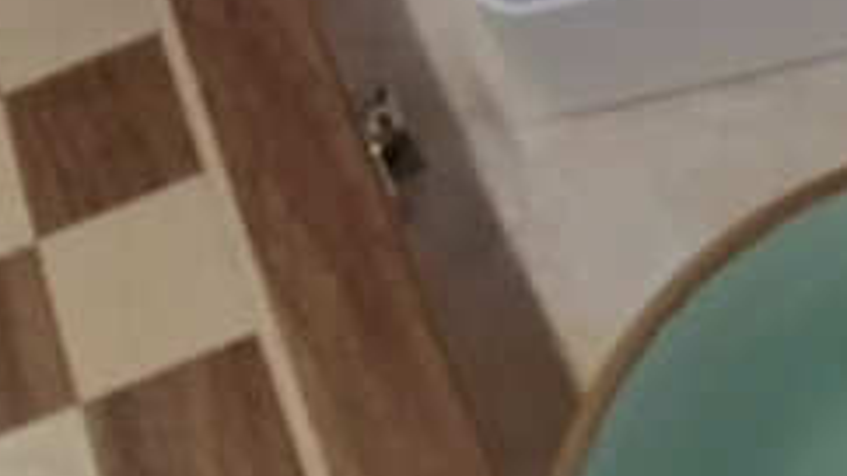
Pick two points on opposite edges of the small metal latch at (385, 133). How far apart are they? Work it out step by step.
Actual size: about 1.7 cm
Edges: (364, 91), (408, 179)
Size in pixels = sqrt((408 - 364)^2 + (179 - 91)^2) = 98 px
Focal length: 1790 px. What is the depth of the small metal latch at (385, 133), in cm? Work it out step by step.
Distance from the camera = focal length * actual size / size in pixels = 1790 * 1.7 / 98 = 31.1 cm
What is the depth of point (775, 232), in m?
0.225
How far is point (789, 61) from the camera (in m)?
0.308
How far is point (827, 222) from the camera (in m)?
0.226
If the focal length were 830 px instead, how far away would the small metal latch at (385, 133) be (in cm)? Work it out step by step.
Distance from the camera = focal length * actual size / size in pixels = 830 * 1.7 / 98 = 14.4 cm
